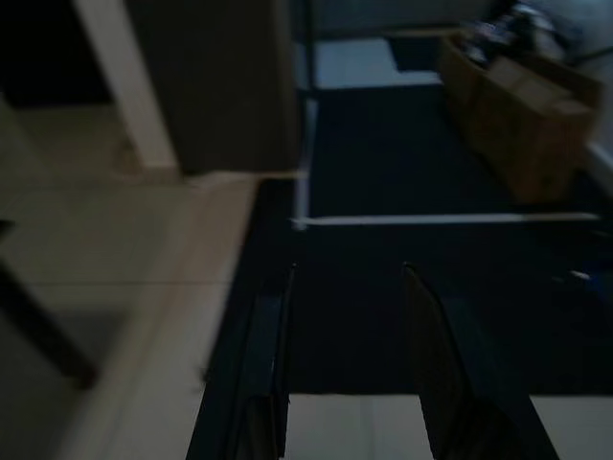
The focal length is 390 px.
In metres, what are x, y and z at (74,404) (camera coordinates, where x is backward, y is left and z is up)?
(-0.887, 0.526, -0.412)

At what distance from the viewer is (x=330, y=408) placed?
0.83m

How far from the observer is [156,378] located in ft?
3.00

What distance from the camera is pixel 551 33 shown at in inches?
53.32

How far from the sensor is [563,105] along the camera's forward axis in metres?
1.11

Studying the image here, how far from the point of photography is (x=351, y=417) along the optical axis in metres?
0.82

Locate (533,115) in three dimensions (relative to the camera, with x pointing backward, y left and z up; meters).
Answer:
(-1.163, -0.678, 0.323)

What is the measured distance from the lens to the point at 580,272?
3.458ft

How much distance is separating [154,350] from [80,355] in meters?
0.16

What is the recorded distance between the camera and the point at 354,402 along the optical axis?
84.2cm

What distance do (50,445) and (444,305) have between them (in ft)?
3.46

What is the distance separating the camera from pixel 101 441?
830 mm

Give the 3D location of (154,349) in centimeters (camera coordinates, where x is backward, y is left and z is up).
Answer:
(-97.0, 37.6, -31.2)

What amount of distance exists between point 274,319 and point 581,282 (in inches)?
47.63

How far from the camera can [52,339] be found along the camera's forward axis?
81.6 cm

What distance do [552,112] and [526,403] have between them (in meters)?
1.28
